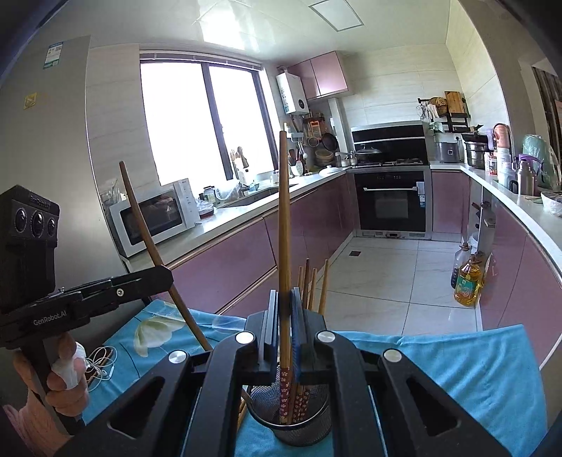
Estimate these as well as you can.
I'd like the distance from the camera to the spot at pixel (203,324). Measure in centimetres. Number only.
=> 44.7
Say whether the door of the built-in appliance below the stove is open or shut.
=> The door is shut.
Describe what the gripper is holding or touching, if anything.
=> The gripper's jaws are around an upright wooden stick, probably a chopstick.
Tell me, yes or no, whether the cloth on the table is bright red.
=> No, it's blue.
